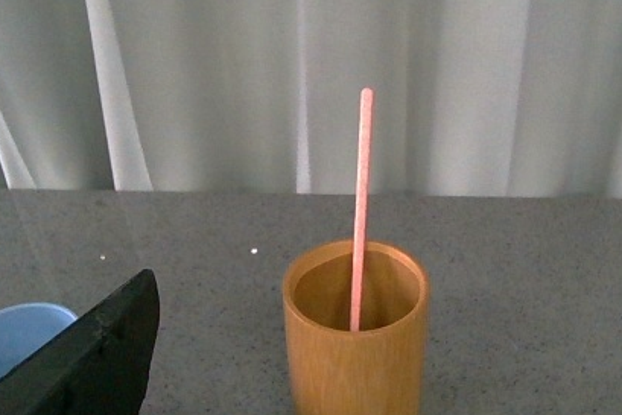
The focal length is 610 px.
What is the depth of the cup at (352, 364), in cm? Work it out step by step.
Physical size ≈ 7.4 cm
Endpoints: (289, 364), (422, 364)
Apparent size = 422 - 289 = 133 px
Distance from the camera = focal length * physical size / apparent size = 610 * 7.4 / 133 = 33.9 cm
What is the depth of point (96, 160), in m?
0.684
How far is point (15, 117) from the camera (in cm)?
61.8
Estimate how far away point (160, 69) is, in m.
0.589
